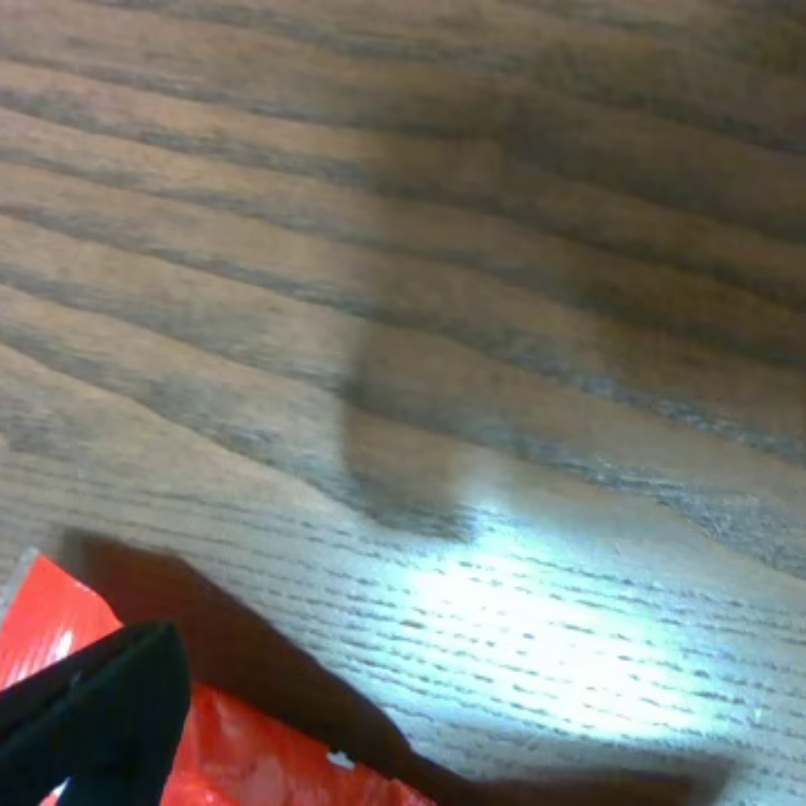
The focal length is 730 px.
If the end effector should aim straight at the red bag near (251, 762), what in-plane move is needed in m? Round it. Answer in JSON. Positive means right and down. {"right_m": -0.05, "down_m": 0.04}
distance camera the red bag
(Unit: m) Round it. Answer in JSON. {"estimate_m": 0.13}
